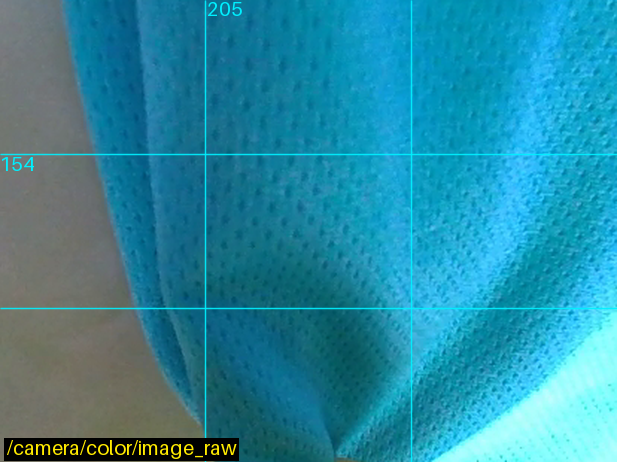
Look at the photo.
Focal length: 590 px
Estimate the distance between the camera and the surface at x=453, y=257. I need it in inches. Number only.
3.5
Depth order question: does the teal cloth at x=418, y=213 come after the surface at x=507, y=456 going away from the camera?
no
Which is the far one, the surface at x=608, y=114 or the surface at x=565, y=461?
surface at x=565, y=461
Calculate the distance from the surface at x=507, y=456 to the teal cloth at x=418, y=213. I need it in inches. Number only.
2.5
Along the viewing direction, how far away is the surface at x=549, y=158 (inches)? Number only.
3.7
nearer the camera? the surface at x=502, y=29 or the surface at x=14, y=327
surface at x=14, y=327
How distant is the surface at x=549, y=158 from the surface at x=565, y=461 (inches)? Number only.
2.9
